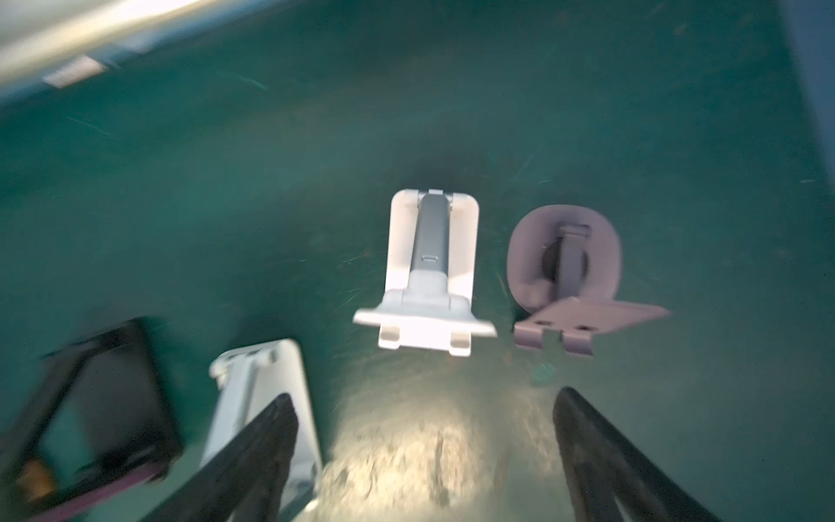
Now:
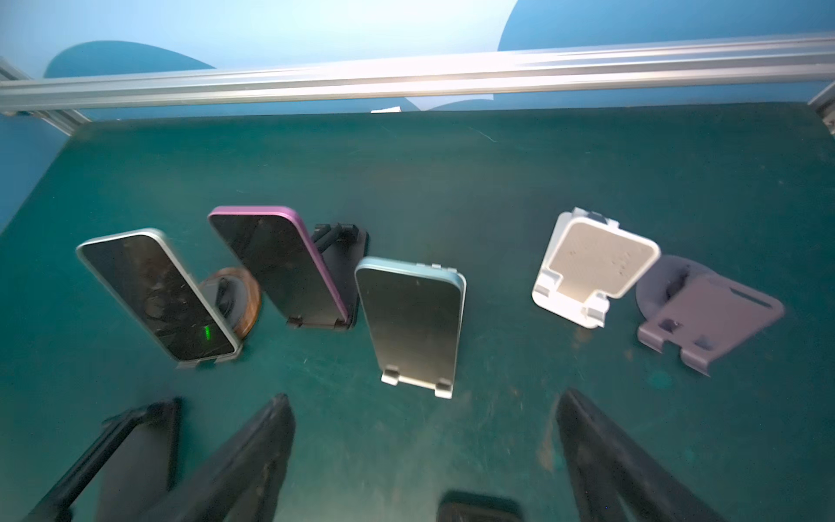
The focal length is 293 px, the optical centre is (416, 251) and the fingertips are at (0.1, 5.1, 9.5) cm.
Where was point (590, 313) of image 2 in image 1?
[454, 343]
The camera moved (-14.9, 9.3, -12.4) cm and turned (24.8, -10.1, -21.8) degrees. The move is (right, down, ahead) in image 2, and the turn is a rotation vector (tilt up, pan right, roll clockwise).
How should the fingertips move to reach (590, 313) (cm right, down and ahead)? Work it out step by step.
Match in image 1: (454, 343)
Lens distortion: small
Corrected for the turn = (454, 343) rotated by (-24.8, 10.1, 21.8) degrees = (448, 544)
Shift in y = 544 − 313 = 231 px
Pixels from centre = 544 − 251 = 293 px
Depth = (focal length × move down − pixels from centre × move ahead) ÷ shift = (293 × 9.3 − 293 × (-12.4)) ÷ 231 = (2724.9 − (-3633.2)) ÷ 231 = 6358.1 ÷ 231 = 27.5 cm
Right of the camera ≈ 16.3 cm
Down from the camera ≈ 5.5 cm
From the fingertips = (right, down, depth) − fingertips = (16.3, 5.5, 27.5) − (0.1, 5.1, 9.5) = (16.2, 0.4, 18.0) cm
Between the fingers? no
